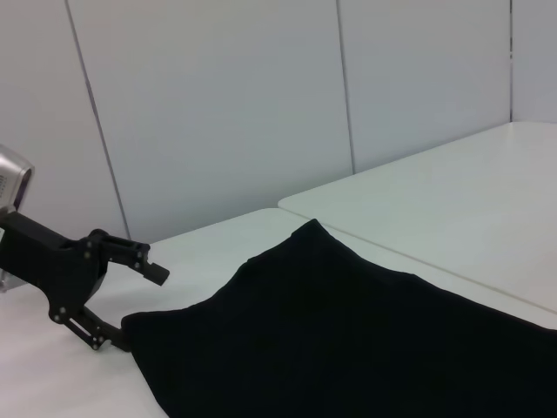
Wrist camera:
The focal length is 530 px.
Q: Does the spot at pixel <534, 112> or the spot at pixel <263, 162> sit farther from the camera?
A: the spot at pixel <534, 112>
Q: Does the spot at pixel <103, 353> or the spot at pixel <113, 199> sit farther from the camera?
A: the spot at pixel <113, 199>
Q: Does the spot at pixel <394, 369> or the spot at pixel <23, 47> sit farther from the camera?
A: the spot at pixel <23, 47>
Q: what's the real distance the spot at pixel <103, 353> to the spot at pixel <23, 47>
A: approximately 412 mm
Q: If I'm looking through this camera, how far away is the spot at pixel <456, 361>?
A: approximately 394 mm
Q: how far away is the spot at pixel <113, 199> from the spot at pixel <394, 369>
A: approximately 512 mm
